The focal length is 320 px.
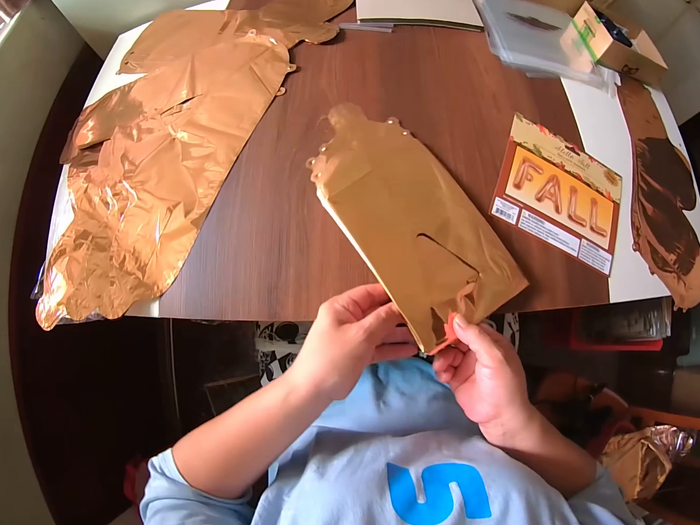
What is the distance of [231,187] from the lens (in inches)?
13.87

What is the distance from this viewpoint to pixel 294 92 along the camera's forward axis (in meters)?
0.373

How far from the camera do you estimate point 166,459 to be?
8.91 inches

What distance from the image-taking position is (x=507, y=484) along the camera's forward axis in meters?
0.181

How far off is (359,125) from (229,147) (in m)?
0.162

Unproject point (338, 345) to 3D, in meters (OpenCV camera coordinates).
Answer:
(-0.009, 0.066, 0.249)

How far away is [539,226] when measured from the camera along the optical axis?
0.331 meters

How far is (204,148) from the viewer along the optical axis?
0.363 meters

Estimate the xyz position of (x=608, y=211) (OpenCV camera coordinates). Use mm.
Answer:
(347, -72, 329)

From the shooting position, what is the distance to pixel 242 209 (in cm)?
34.7

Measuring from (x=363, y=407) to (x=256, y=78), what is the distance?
454 millimetres

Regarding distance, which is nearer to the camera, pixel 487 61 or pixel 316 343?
pixel 316 343

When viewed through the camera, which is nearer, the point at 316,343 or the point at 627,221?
the point at 316,343

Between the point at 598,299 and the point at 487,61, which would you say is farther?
the point at 487,61

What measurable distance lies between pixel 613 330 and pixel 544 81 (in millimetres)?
534

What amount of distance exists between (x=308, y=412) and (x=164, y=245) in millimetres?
253

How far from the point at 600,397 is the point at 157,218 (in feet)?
3.276

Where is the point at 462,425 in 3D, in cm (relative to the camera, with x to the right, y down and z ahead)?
(12.6, 18.9, 32.2)

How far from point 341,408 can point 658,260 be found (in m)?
0.510

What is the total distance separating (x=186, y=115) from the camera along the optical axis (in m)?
0.376

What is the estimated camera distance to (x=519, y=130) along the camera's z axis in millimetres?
351
